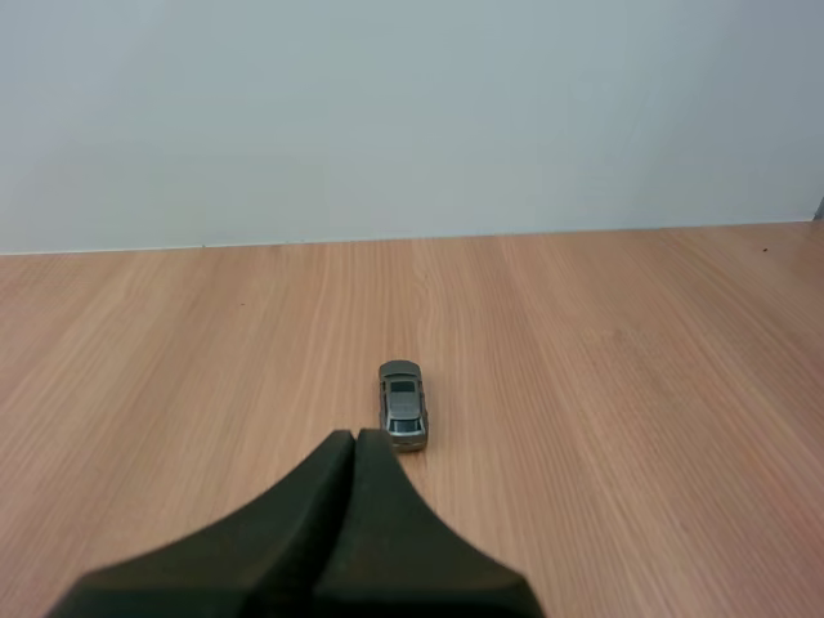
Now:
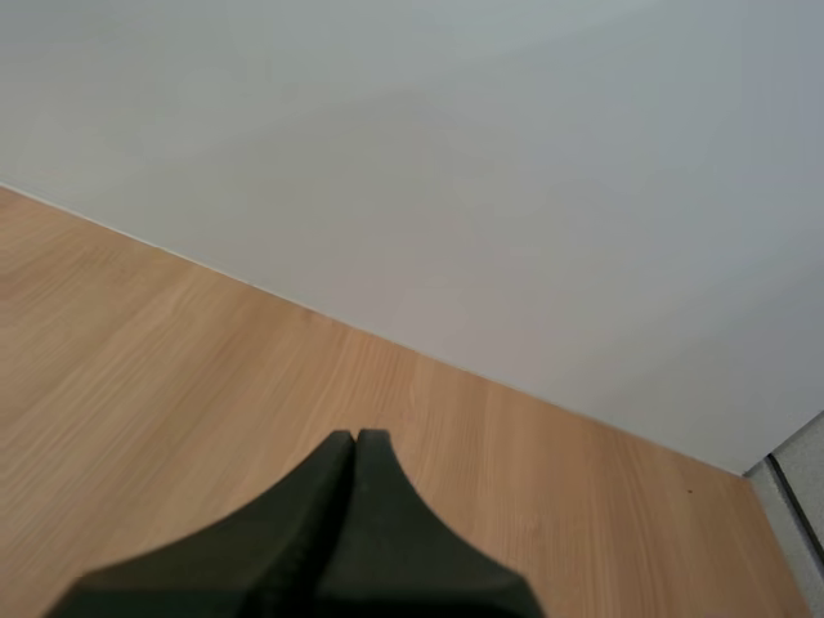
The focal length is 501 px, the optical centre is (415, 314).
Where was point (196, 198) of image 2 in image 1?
[102, 171]
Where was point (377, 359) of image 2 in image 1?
[367, 258]
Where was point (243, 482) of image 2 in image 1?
[257, 406]
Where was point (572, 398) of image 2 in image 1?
[592, 214]
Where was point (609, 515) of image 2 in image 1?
[690, 297]
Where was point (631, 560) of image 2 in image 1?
[737, 326]
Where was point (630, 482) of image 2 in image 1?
[695, 264]
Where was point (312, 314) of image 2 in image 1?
[280, 247]
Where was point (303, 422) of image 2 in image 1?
[306, 334]
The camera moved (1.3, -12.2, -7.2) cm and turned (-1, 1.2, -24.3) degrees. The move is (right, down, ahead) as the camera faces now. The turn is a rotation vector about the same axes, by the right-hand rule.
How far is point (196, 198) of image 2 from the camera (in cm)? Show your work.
Match in image 1: (102, 171)
Lens distortion: small
With the camera's turn undone = (102, 171) rotated by (1, -1.2, 24.3) degrees = (176, 39)
Shift in y = 39 - 198 = -159 px
Pixels from centre = 39 - 314 = -275 px
Depth = (focal length * move down - pixels from centre * move ahead) / shift = (501 * (-12.2) - (-275) * (-7.2)) / (-159) = (-6112.2 - 1980) / (-159) = -8092.2 / (-159) = 50.9 cm
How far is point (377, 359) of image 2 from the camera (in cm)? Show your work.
Match in image 1: (367, 258)
Lens distortion: small
With the camera's turn undone = (367, 258) rotated by (1, -1.2, 24.3) degrees = (386, 232)
Shift in y = 232 - 359 = -127 px
Pixels from centre = 232 - 314 = -82 px
Depth = (focal length * move down - pixels from centre * move ahead) / shift = (501 * (-12.2) - (-82) * (-7.2)) / (-127) = (-6112.2 - 590.4) / (-127) = -6702.6 / (-127) = 52.8 cm
